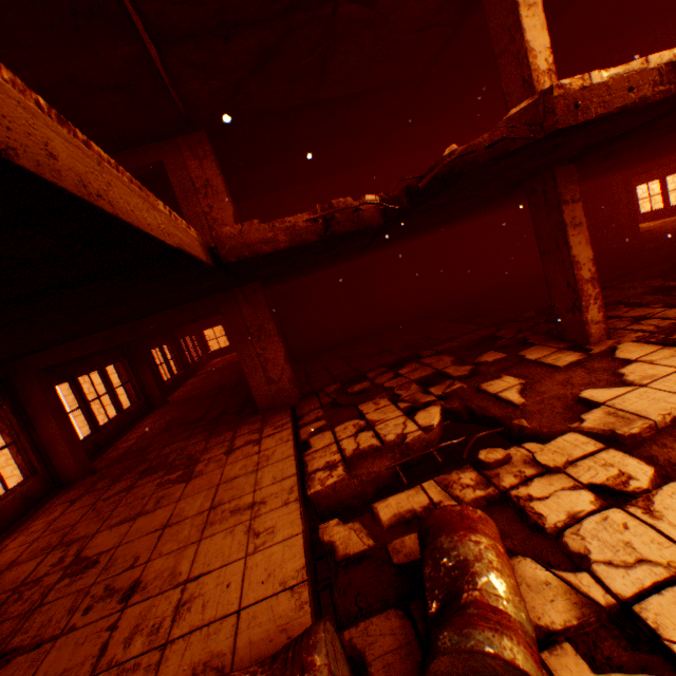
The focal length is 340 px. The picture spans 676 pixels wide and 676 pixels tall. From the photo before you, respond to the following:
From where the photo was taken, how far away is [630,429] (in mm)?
3184

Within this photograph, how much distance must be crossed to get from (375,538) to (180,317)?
5608 millimetres

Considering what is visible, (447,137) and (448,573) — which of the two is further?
(447,137)

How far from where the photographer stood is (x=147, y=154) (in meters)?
6.40

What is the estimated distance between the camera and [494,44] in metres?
5.05

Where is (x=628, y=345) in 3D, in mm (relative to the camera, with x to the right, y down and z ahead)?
(4167, 113, 4840)

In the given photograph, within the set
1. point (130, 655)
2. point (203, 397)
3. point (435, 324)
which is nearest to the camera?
point (130, 655)

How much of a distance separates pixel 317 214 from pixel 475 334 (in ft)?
18.2

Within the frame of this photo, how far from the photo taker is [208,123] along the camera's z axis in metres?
6.32

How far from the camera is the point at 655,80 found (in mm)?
2844

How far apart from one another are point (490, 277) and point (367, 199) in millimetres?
10754

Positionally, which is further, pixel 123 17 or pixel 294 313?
pixel 294 313

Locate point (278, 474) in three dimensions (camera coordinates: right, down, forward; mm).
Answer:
(-779, 1786, 4414)

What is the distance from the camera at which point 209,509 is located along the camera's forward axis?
4129mm

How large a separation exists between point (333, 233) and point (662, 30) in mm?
12078

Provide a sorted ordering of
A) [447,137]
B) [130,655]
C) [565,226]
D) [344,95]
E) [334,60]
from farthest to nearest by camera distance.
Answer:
[447,137]
[344,95]
[334,60]
[565,226]
[130,655]

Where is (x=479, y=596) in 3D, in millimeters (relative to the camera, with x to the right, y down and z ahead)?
(697, 1277, 1671)

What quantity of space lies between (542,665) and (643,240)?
15991 mm

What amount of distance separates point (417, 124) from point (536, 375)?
8.19 m

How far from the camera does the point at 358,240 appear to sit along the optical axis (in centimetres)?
593

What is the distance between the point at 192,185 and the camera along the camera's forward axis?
21.6 feet

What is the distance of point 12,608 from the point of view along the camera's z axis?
3498mm

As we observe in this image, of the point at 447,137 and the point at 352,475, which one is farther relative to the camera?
the point at 447,137
